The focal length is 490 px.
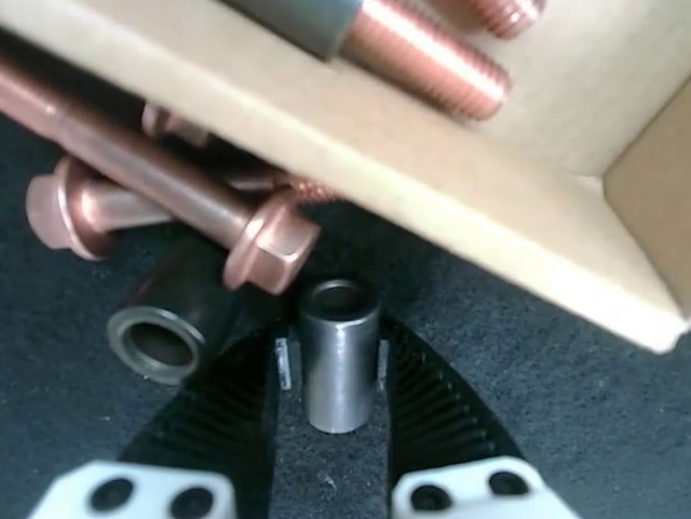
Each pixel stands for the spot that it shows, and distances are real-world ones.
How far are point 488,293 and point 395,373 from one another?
4.2cm

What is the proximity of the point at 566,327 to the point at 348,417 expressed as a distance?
0.216ft

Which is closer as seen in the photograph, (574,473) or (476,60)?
(476,60)

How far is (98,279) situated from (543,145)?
0.418 feet

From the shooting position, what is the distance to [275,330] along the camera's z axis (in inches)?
4.79

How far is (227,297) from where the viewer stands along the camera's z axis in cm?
11.7

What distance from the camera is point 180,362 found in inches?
4.80

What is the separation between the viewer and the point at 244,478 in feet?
0.266

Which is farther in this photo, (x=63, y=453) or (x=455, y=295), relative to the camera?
(x=63, y=453)

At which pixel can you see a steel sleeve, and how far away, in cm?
[340,378], 12.1 cm

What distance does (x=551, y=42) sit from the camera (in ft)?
0.344

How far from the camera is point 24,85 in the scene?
3.79 inches

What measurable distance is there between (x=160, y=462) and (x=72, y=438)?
12.7cm

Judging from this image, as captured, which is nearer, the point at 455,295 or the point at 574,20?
the point at 574,20

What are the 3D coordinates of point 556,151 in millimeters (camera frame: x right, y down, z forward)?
(52, -24, 117)

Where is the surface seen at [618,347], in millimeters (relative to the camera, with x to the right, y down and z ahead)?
(79, 27, 140)

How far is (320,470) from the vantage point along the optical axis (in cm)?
17.6

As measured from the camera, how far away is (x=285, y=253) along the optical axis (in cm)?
10.8
